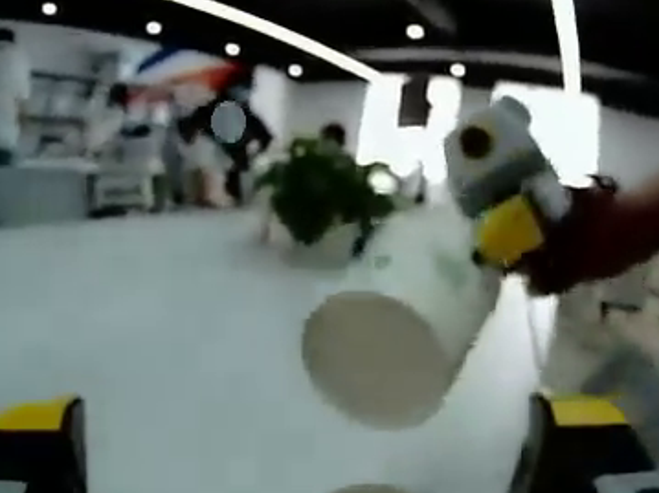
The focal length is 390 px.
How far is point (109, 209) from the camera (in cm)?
277.5
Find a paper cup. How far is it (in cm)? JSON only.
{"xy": [390, 338], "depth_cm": 11.9}
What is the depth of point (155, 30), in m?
4.724
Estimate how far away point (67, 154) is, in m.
4.279
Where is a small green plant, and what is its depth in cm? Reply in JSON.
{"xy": [323, 191], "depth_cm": 86.2}
